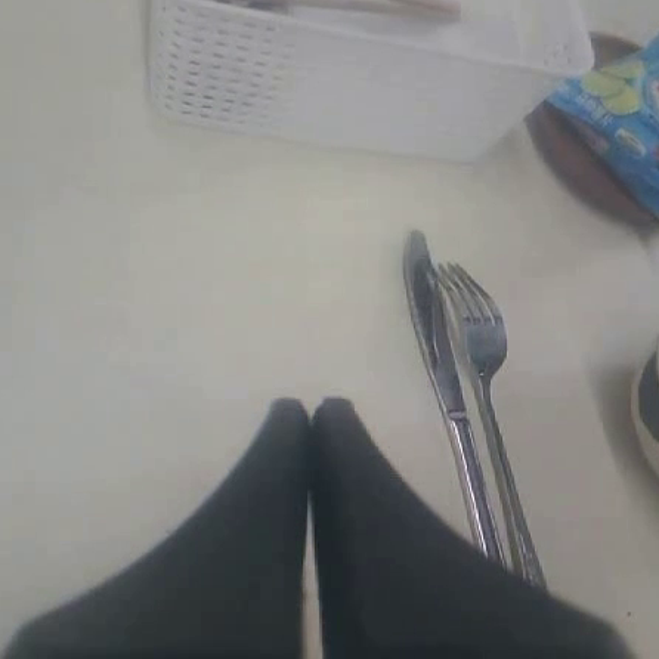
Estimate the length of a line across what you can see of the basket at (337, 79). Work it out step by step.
Real span ~ 22.0 cm
Edges: (149, 55), (591, 55)
Apparent span = 591 - 149 = 442 px
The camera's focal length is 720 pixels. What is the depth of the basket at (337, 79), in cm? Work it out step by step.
Depth = focal length * real span / apparent span = 720 * 22.0 / 442 = 35.8 cm
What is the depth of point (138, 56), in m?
0.408
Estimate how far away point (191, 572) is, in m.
0.066
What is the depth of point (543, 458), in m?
0.364
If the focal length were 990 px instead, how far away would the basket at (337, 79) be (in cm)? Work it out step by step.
Depth = focal length * real span / apparent span = 990 * 22.0 / 442 = 49.3 cm
